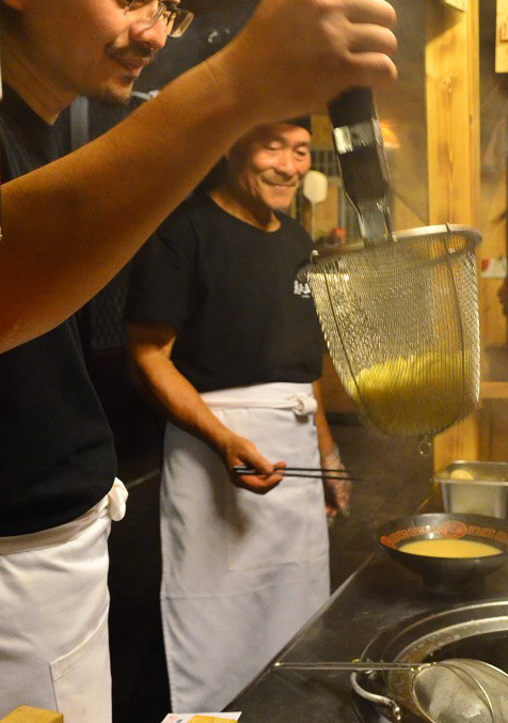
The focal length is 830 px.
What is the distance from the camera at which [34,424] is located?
3.93ft

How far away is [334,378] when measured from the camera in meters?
3.75

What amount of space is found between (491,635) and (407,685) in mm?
288

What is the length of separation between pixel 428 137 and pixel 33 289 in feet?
6.28

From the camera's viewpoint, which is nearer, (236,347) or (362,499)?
(236,347)

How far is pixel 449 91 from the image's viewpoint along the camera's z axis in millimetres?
2528

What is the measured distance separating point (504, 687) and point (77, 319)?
0.89m

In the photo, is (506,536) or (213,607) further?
(213,607)

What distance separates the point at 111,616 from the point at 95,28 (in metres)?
1.85

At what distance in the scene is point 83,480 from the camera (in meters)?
1.26

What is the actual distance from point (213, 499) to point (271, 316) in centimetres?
52

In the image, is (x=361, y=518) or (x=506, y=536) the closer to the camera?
(x=506, y=536)

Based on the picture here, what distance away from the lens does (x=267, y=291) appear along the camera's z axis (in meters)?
2.29

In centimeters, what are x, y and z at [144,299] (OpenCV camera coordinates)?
(-26, -15, 198)

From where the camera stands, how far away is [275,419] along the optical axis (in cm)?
237

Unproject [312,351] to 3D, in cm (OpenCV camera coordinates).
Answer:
(17, -3, 242)

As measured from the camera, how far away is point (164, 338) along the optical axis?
209cm

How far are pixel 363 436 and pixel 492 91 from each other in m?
2.78

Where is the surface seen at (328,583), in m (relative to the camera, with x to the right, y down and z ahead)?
(0.23, 0.68, 2.61)

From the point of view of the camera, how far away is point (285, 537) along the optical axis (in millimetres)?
2406

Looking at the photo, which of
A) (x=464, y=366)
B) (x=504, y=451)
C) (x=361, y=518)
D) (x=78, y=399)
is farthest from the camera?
(x=361, y=518)

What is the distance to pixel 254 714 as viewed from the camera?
1.17 metres

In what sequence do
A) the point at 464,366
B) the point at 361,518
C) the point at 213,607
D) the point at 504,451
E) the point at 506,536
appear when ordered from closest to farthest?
the point at 464,366, the point at 506,536, the point at 213,607, the point at 504,451, the point at 361,518
